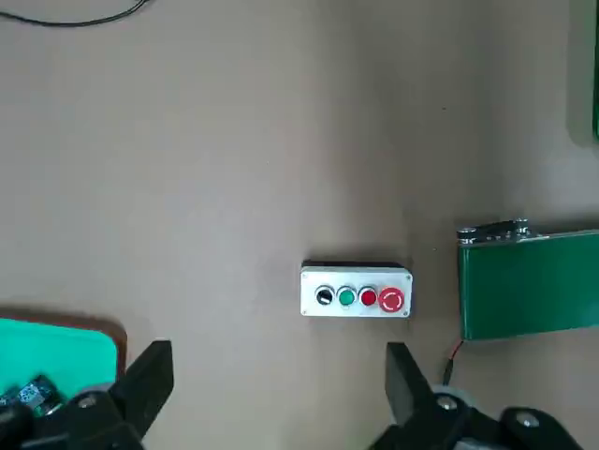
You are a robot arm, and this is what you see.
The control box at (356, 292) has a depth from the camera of fifty-five centimetres.
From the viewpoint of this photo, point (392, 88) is fifty-eight centimetres away.
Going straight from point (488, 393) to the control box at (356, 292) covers thirty-five centimetres.
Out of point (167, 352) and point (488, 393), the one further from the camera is point (488, 393).
